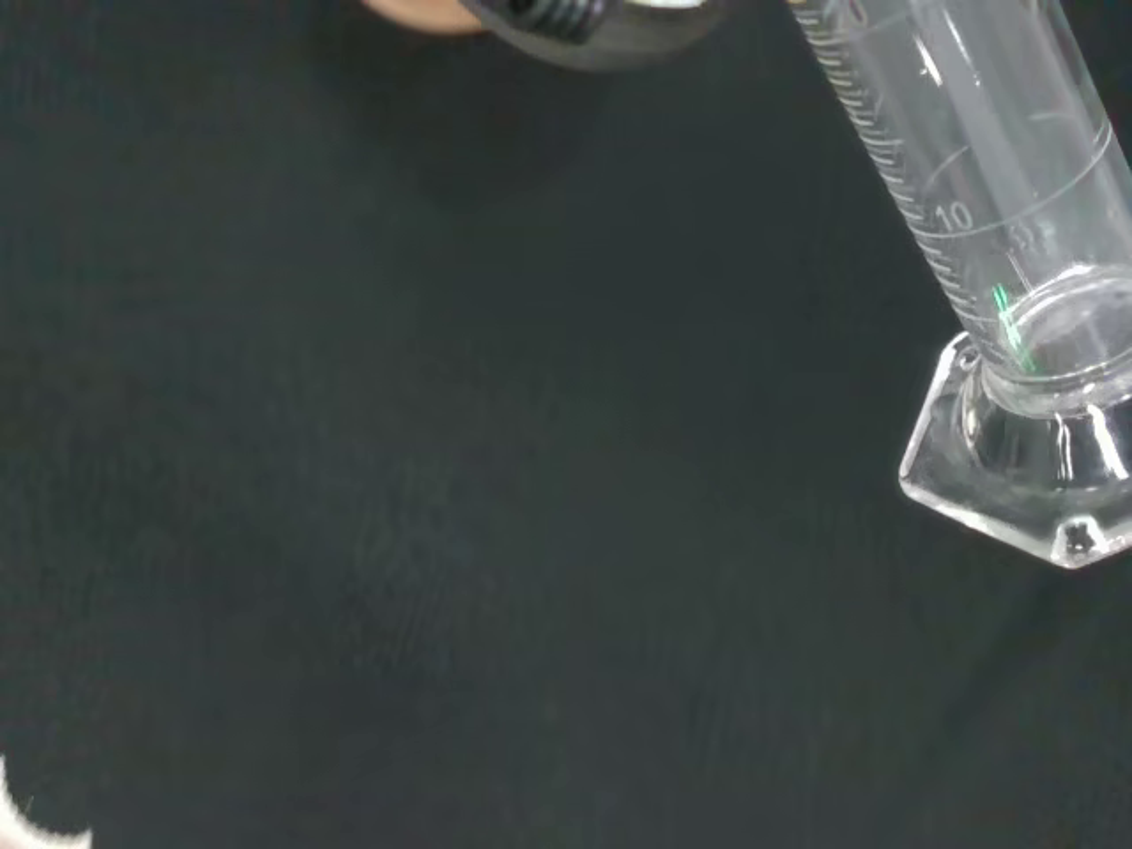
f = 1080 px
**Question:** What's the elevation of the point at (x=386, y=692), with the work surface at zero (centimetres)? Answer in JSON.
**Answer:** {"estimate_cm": 0.0}

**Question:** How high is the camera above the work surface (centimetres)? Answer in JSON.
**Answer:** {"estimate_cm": 30.6}

